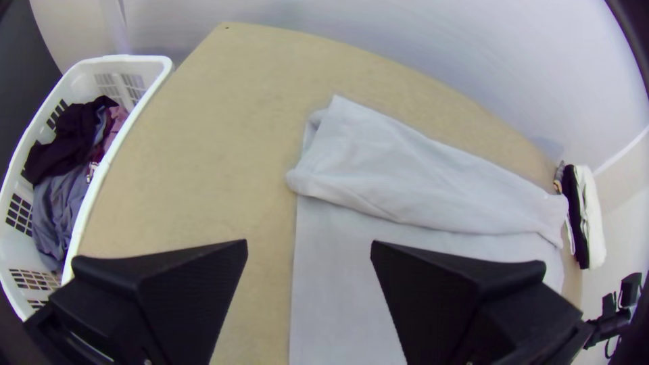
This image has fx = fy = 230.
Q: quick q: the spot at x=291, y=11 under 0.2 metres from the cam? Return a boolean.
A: False
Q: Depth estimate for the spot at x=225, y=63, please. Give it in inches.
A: Somewhere near 12.4 inches.
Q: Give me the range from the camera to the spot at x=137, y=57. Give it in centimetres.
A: Roughly 31.6 centimetres.
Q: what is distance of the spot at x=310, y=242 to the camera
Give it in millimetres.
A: I'd say 232 millimetres.
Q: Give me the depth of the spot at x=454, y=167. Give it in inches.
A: 12.1 inches or so.
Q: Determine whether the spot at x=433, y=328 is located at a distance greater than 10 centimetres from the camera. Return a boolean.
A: False
